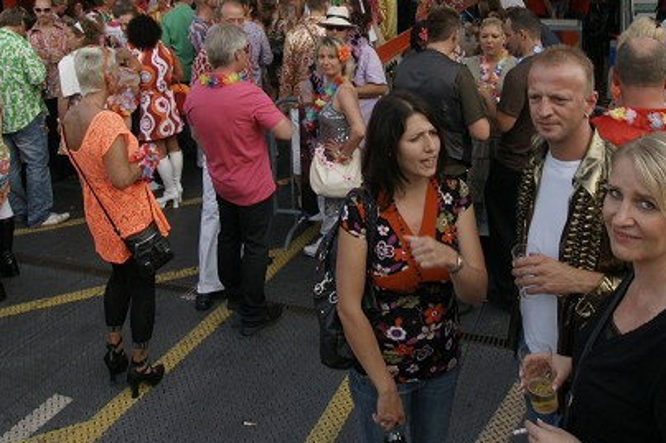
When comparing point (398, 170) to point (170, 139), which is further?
point (170, 139)

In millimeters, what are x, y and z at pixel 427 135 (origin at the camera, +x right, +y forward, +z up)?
(283, 2225, 255)

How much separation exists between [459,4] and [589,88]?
26.8 feet

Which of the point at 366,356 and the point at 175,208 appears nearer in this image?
the point at 366,356

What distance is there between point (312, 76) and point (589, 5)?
300 inches

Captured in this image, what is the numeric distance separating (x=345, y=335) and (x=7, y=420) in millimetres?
2476

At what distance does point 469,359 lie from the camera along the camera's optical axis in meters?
4.29

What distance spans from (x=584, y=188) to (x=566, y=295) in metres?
0.32

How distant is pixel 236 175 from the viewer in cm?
445

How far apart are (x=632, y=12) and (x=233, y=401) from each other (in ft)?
26.5

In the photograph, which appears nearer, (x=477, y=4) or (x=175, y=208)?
(x=175, y=208)

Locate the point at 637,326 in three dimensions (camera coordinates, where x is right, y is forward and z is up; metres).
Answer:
(0.64, 1.58, -0.22)

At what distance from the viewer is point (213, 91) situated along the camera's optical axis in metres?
4.38

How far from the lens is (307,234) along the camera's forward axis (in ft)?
21.0

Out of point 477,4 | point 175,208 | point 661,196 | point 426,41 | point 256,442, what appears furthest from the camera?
point 477,4

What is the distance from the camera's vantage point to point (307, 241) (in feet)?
20.5

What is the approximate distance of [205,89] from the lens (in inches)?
174

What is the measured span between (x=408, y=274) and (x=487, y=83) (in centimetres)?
336

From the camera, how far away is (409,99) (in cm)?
230

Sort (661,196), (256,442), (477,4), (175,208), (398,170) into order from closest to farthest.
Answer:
(661,196), (398,170), (256,442), (175,208), (477,4)

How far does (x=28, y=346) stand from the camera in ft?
15.8

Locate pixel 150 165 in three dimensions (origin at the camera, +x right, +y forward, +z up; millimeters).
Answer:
(-1581, 6736, 501)

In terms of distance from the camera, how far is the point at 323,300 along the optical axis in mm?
2459
